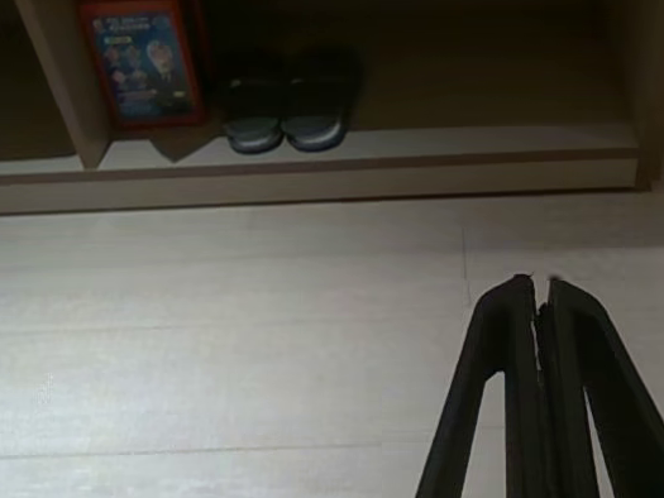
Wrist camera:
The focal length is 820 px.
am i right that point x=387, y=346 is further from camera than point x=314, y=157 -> Nope.
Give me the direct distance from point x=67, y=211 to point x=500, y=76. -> 0.70 meters.
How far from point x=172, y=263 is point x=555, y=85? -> 0.64 meters.
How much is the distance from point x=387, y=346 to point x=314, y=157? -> 0.34 meters.
